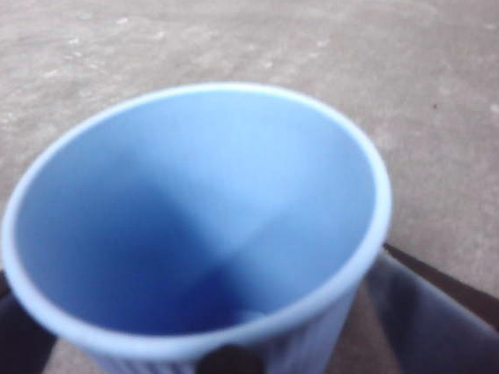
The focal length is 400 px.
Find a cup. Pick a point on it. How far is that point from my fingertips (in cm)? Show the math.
Where the fingertips would meet: pixel (223, 243), depth ≈ 13.4 cm
Cup: pixel (199, 220), depth ≈ 14.0 cm
Forward = object depth − fingertip depth = 14.0 − 13.4 = 0.6 cm
Right of the fingertips ≈ -0.8 cm
Down from the fingertips ≈ -0.7 cm
Straight-line distance = √(forward² + right² + down²) = √(0.6² + (-0.8)² + (-0.7)²) = 1.2 cm
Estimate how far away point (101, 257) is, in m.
0.113
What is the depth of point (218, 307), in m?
0.160
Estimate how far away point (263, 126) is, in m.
0.118
